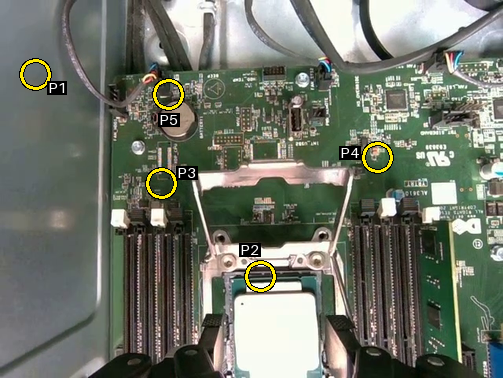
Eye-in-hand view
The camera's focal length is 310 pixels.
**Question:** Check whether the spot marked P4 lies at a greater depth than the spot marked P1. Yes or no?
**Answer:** Yes

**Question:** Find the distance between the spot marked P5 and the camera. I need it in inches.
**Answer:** I'd say 7.0 in.

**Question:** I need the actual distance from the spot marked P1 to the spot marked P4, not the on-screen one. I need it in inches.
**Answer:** About 6.5 in apart.

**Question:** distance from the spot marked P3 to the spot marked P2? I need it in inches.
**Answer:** Estimated: 3.0 in.

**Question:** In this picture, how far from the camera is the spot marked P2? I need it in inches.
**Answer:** The depth is 6.4 in.

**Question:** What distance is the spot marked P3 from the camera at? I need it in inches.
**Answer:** That's 6.9 in.

